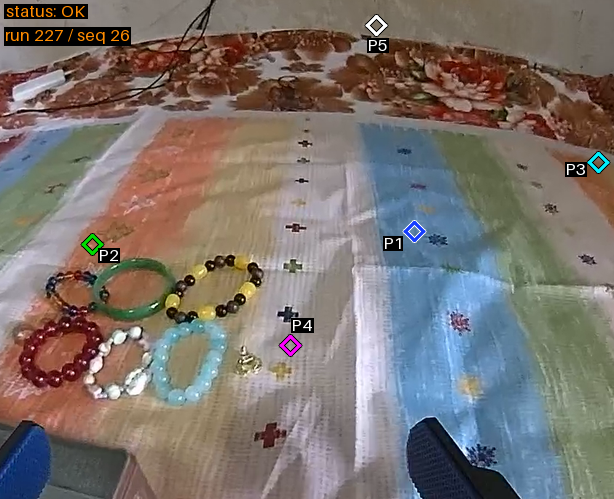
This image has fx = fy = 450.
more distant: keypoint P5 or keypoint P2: Keypoint P5
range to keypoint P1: 44.9 centimetres
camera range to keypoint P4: 32.2 centimetres
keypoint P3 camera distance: 69.5 centimetres
